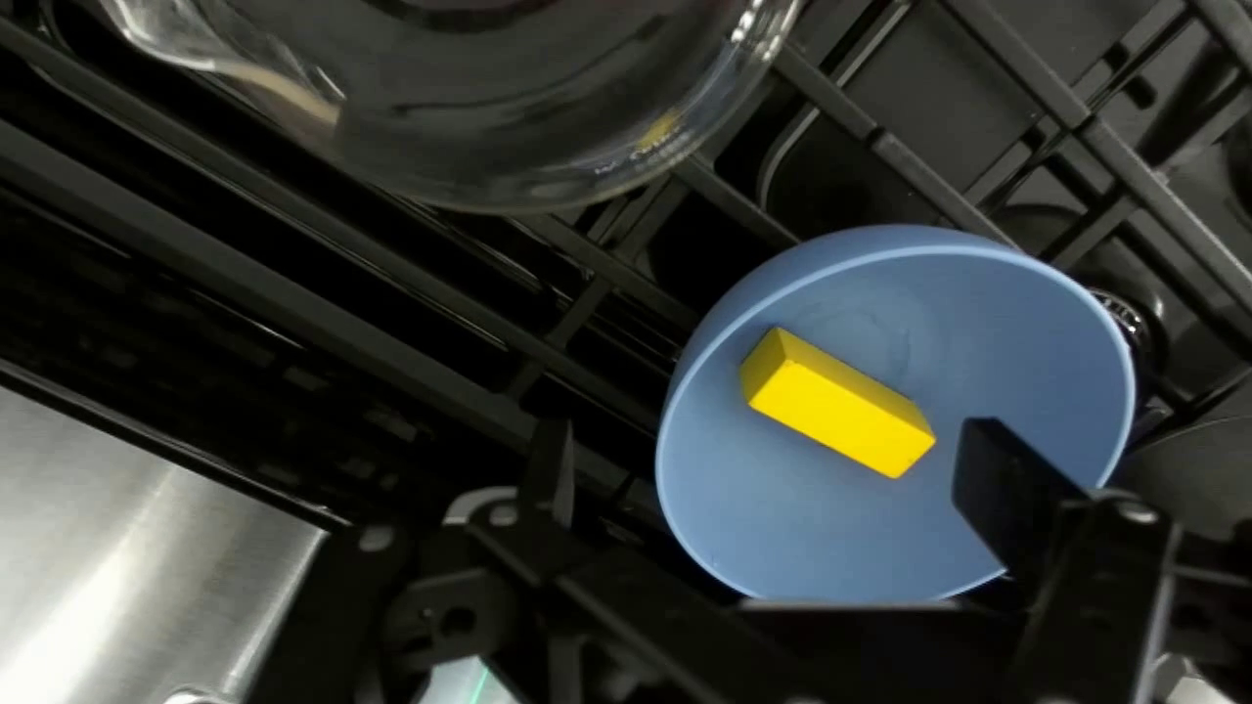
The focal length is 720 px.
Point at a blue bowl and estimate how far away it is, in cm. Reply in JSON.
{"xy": [1017, 323], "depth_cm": 26.3}
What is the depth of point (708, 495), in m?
0.298
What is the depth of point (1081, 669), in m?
0.074
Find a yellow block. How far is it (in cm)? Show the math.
Pixel: (836, 404)
Edge pixels: (746, 357), (925, 454)
Apparent size = sqrt((925 - 746)^2 + (454 - 357)^2) = 204 px
Real size ≈ 8.7 cm
Distance = focal length * real size / apparent size = 720 * 8.7 / 204 = 30.7 cm
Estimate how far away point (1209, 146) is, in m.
0.276
